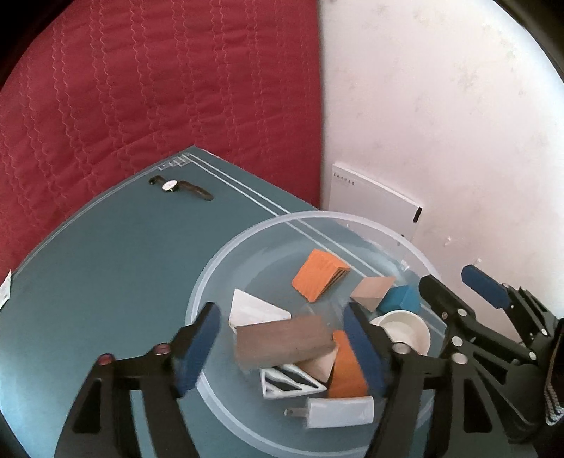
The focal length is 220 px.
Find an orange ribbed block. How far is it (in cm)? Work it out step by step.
Pixel: (317, 278)
Edge pixels: (305, 261), (330, 286)
Size in pixels = √((330 − 305)² + (286 − 261)²) = 35 px
Real size ≈ 3.2 cm
Depth = focal length × real size ÷ size in pixels = 220 × 3.2 ÷ 35 = 20.1 cm
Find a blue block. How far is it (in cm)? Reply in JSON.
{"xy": [400, 299], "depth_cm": 17.0}
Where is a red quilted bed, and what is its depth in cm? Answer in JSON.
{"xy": [141, 88], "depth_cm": 31.1}
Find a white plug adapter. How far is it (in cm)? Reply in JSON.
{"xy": [338, 410], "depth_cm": 10.4}
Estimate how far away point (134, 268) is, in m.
0.224
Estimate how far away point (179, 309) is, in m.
0.189
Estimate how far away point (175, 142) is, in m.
0.450
